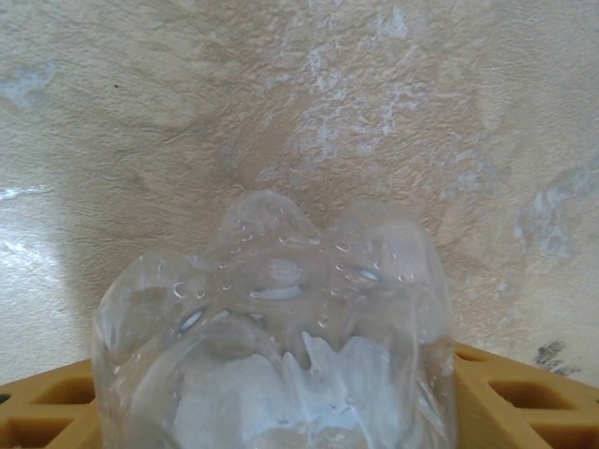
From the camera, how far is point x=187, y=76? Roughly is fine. Looks like 7 centimetres.
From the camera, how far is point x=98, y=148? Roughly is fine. Looks like 7 centimetres.
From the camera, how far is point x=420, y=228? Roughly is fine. Looks like 10 centimetres.
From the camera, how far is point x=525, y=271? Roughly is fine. Looks like 12 centimetres.
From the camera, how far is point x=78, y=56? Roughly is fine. Looks like 6 centimetres.
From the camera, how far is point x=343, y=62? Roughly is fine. Looks like 7 centimetres.
